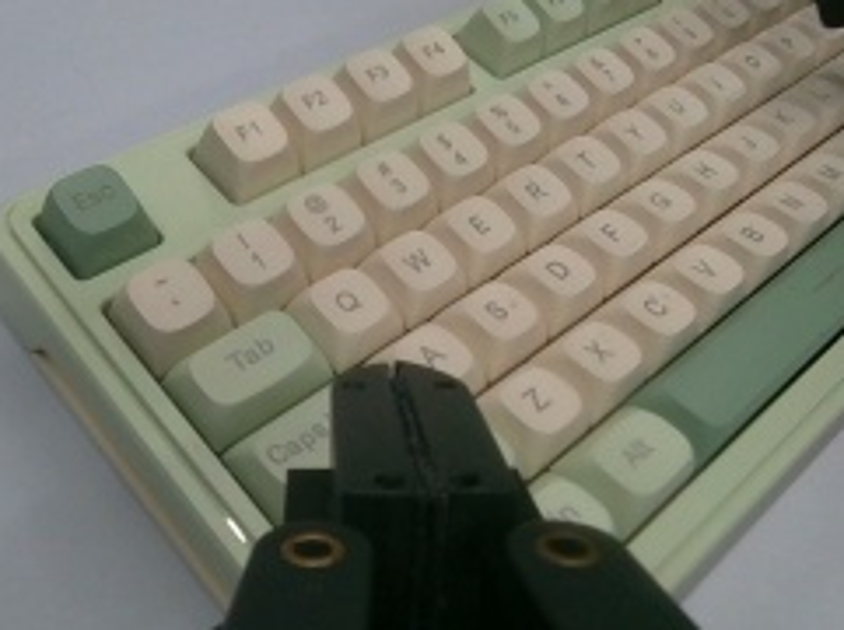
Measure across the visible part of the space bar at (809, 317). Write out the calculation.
Real size: about 1.7 cm
Endpoints: (773, 280), (831, 340)
Size in pixels = sqrt((831 - 773)^2 + (340 - 280)^2) = 83 px
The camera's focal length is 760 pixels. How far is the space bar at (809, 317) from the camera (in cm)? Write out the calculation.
Distance = focal length * real size / size in pixels = 760 * 1.7 / 83 = 15.6 cm
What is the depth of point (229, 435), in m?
0.135
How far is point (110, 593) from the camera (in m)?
0.144
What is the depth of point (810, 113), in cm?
20.2
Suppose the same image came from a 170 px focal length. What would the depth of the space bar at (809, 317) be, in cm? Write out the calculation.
Distance = focal length * real size / size in pixels = 170 * 1.7 / 83 = 3.5 cm
